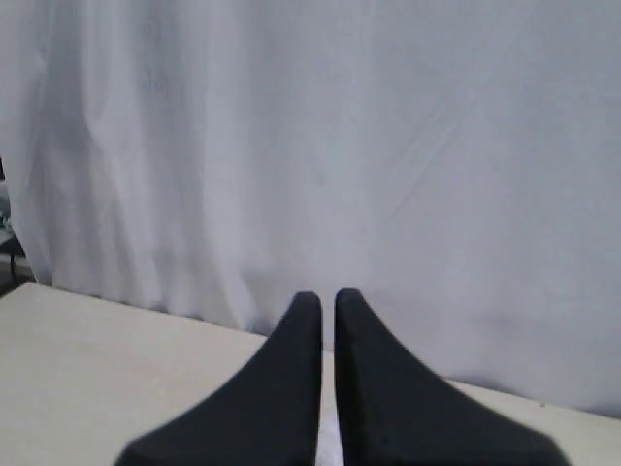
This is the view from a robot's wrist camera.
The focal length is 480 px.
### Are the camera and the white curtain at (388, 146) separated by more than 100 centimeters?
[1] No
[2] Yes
1

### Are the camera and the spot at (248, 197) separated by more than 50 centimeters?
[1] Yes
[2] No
1

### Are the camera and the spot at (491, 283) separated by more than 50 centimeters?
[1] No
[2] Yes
2

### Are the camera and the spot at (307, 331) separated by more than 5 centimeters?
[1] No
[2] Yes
2

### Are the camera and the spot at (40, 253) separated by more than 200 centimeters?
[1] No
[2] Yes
1

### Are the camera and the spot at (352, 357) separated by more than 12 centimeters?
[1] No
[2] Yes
1

